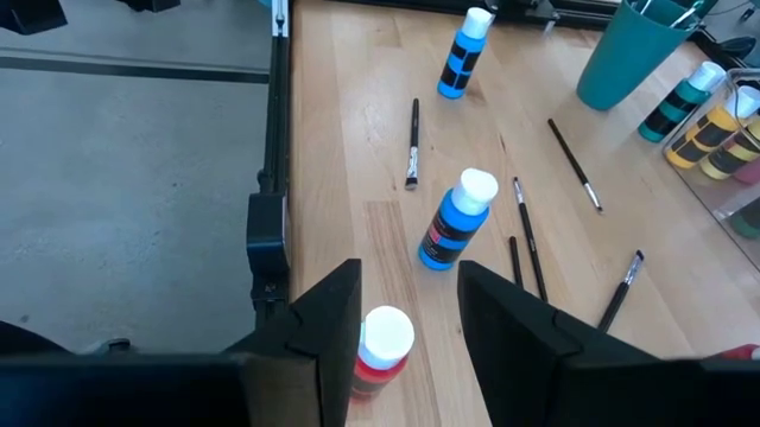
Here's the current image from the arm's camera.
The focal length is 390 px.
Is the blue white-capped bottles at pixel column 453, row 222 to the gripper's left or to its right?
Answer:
Right
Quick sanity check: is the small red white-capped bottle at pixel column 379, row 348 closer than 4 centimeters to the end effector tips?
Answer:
No
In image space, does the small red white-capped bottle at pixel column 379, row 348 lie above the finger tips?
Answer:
No
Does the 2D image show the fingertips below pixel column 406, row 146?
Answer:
Yes
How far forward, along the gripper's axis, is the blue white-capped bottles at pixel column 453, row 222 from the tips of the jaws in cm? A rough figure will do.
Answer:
About 16 centimeters
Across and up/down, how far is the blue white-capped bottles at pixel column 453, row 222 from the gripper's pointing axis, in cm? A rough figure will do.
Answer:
4 centimeters to the right, 5 centimeters down
